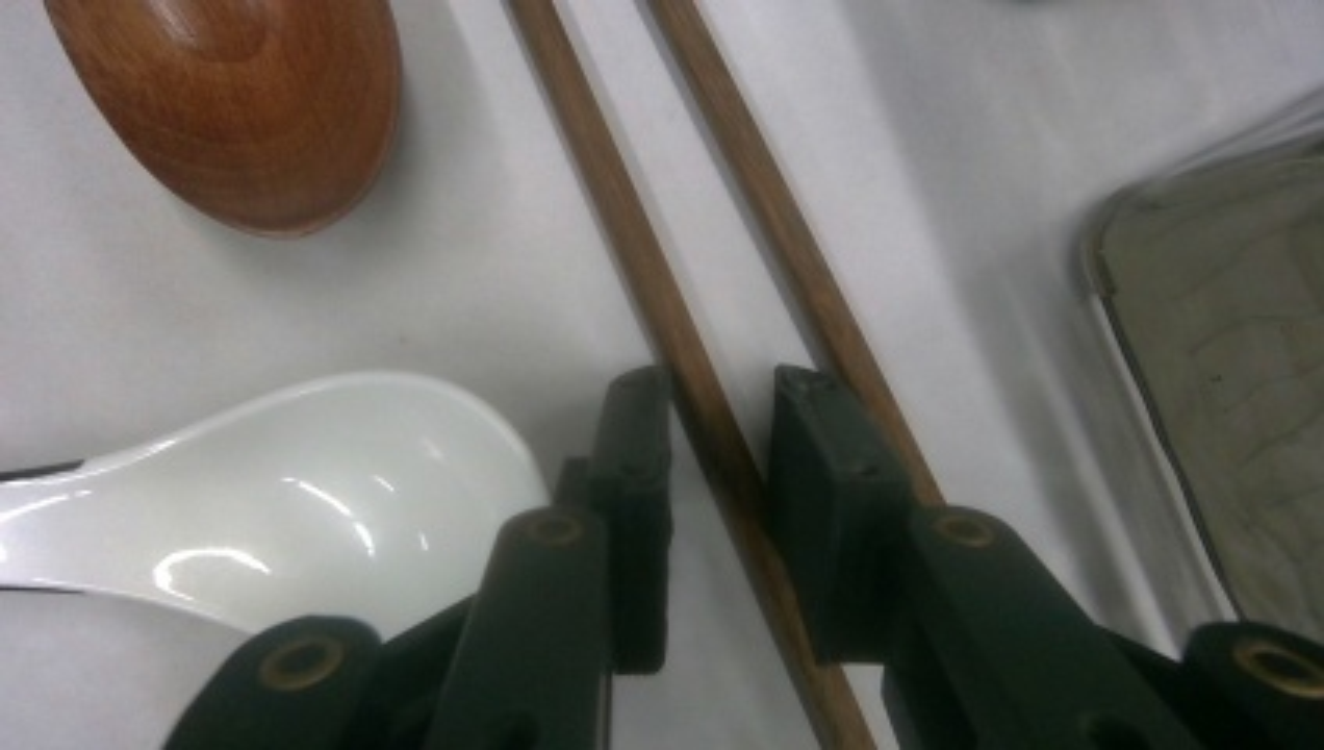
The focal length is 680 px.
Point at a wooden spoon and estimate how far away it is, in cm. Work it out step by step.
Pixel: (242, 85)
Edge pixels: (107, 118), (395, 118)
Apparent size = 395 - 107 = 288 px
Real size ≈ 3.8 cm
Depth = focal length · real size / apparent size = 680 · 3.8 / 288 = 9.0 cm
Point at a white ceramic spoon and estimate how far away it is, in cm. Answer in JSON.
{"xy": [323, 504], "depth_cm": 9.5}
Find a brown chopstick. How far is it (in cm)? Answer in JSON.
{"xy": [704, 410], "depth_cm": 9.7}
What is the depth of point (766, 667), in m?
0.114
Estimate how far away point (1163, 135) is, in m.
0.112
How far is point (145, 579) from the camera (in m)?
0.094
